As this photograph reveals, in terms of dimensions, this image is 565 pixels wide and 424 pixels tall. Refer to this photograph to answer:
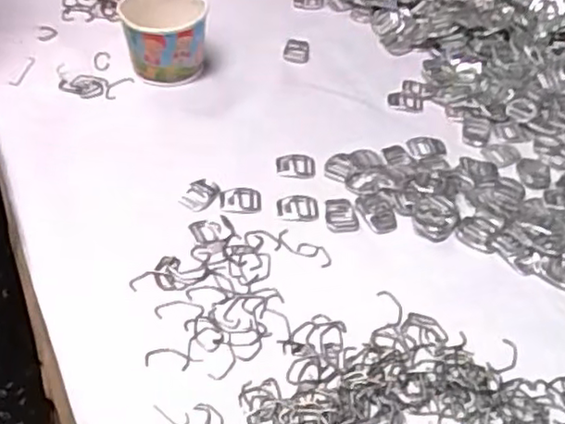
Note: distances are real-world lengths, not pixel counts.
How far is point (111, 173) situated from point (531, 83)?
0.489 m

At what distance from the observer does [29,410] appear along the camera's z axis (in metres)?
1.048

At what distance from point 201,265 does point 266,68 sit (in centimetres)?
30.4

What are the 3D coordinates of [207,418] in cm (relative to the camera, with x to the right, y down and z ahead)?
(-5.4, 14.9, 46.5)

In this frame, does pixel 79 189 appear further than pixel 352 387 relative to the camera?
Yes

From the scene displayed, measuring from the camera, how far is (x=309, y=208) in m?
0.617

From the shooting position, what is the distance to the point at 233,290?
1.794 ft

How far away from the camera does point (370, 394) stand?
48.3 cm

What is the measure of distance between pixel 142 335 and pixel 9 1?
1.647 feet

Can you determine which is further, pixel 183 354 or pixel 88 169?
pixel 88 169

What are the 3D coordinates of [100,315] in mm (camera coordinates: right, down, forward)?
(-146, 83, 521)

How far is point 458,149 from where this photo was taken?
69.6 cm

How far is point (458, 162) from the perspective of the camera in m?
0.677

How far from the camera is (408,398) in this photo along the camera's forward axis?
485 millimetres

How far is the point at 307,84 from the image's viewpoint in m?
0.754

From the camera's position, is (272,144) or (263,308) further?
(272,144)

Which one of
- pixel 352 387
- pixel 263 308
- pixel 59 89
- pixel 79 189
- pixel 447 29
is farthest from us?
pixel 447 29

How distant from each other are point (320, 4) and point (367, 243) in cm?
42.6

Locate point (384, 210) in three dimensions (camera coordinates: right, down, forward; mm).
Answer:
(96, -1, 620)

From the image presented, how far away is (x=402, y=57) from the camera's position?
31.92 inches

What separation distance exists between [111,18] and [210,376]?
50.4 cm

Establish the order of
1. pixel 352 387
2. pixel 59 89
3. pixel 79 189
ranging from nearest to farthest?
pixel 352 387 < pixel 79 189 < pixel 59 89

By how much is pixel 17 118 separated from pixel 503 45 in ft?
1.852
